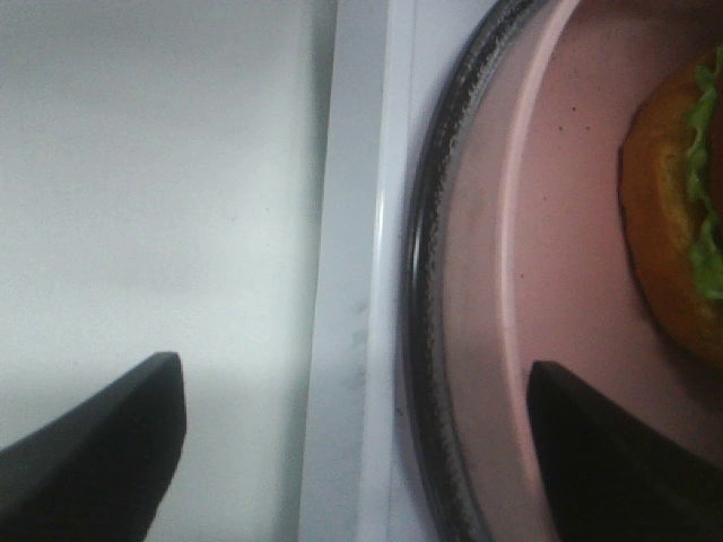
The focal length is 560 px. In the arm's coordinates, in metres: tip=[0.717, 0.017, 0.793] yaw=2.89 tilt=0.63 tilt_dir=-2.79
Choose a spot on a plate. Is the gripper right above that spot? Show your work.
Plate: at (540, 81)
Where the gripper would land: (331, 382)
Error right in the picture ≈ 0.024 m
Error up in the picture ≈ 0.064 m
Picture right, in the arm's axes = (cos(yaw), sin(yaw)) = (cos(2.89), sin(2.89)) = (-0.969, 0.249)
Picture up, in the arm's axes = (-sin(yaw), cos(yaw)) = (-0.249, -0.969)
Move = error right × picture right + error up × picture up = 0.024 × (-0.969, 0.249) + 0.064 × (-0.249, -0.969) = (-0.039, -0.056) m
Target = tip + move = (0.717, 0.017) + (-0.039, -0.056) = (0.678, -0.039) m
Distance to move = √((-0.039)² + (-0.056)²) = 0.068 m
Lined up (within 0.02 m)? 0.068 ≥ 0.02, so no
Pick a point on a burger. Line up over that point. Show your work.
Burger: at (671, 168)
Where the gripper would land: (331, 382)
Error right in the picture ≈ 0.087 m
Error up in the picture ≈ 0.052 m
Picture right, in the arm's axes = (cos(yaw), sin(yaw)) = (cos(2.89), sin(2.89)) = (-0.969, 0.249)
Picture up, in the arm's axes = (-sin(yaw), cos(yaw)) = (-0.249, -0.969)
Move = error right × picture right + error up × picture up = 0.087 × (-0.969, 0.249) + 0.052 × (-0.249, -0.969) = (-0.097, -0.029) m
Target = tip + move = (0.717, 0.017) + (-0.097, -0.029) = (0.620, -0.012) m
Distance to move = √((-0.097)² + (-0.029)²) = 0.101 m
Lined up before moving (within 0.02 m)? 0.101 ≥ 0.02, so no
